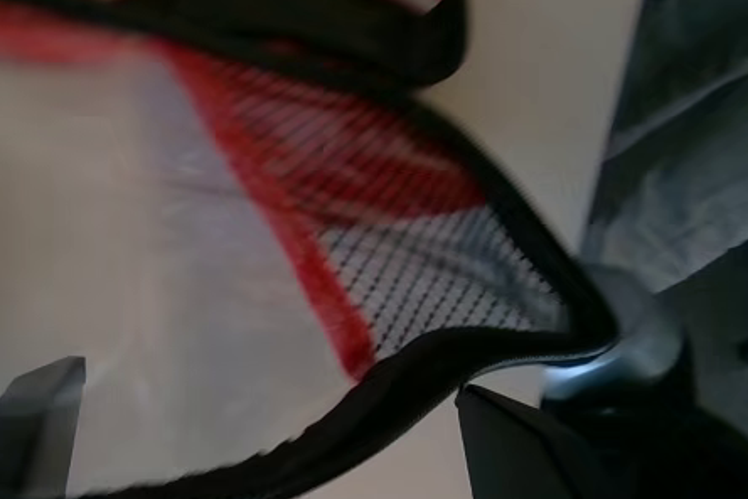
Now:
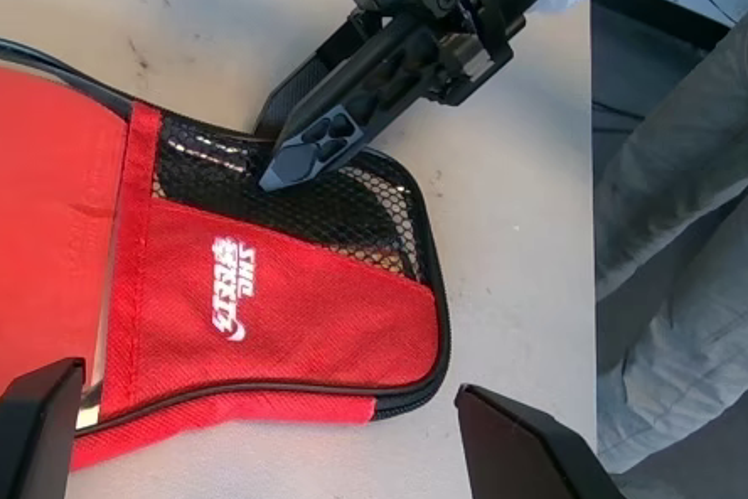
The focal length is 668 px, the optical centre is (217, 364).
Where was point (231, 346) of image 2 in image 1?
moved
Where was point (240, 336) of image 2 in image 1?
moved
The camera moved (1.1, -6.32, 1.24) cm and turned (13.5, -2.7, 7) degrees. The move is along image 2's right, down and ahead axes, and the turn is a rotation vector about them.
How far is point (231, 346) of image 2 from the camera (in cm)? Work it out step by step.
Match in image 1: it moved, so can't triangulate
Depth ≈ 24.3 cm
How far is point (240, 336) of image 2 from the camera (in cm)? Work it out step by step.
Match in image 1: it moved, so can't triangulate
Depth ≈ 24.5 cm
